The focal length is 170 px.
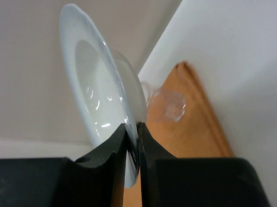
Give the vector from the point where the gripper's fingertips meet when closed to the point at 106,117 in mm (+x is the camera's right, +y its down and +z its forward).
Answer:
(-38, -3, 80)

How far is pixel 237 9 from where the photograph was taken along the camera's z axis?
0.278 meters

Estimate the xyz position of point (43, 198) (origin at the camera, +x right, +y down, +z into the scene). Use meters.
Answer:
(-0.016, 0.016, 0.029)

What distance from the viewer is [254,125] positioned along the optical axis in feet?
0.757

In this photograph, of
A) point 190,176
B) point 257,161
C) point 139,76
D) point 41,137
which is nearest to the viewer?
point 190,176

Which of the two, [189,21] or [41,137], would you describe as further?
[41,137]

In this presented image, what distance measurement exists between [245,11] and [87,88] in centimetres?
26.8

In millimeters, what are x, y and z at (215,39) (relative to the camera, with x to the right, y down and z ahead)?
(142, -122, 316)

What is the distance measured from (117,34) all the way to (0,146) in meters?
0.803

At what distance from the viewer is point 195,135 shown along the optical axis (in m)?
0.309

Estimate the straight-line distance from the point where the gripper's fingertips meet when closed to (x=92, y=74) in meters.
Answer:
0.114

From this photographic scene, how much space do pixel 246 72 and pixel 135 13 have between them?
0.335m

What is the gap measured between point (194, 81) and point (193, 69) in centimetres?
2.8

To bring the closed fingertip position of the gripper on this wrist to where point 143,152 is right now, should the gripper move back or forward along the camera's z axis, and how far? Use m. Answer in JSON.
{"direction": "back", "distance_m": 0.067}

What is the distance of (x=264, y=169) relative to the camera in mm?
211

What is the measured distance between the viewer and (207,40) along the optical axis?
1.100 ft

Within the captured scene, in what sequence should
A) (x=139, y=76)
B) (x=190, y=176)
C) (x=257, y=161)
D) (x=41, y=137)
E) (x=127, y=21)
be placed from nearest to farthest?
(x=190, y=176) < (x=257, y=161) < (x=127, y=21) < (x=139, y=76) < (x=41, y=137)

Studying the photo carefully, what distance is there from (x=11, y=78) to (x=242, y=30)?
2.168ft

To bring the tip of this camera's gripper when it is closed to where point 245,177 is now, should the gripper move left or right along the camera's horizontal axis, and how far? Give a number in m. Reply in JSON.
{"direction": "right", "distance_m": 0.025}

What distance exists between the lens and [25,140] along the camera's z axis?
88.5 cm

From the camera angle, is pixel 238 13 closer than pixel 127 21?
Yes

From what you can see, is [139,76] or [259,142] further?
[139,76]

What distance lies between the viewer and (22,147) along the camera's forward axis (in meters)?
0.863

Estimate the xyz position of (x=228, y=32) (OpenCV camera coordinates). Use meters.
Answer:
(0.153, -0.125, 0.292)

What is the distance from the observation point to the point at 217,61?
12.00 inches

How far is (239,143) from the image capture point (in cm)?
24.5

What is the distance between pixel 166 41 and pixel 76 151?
80.8cm
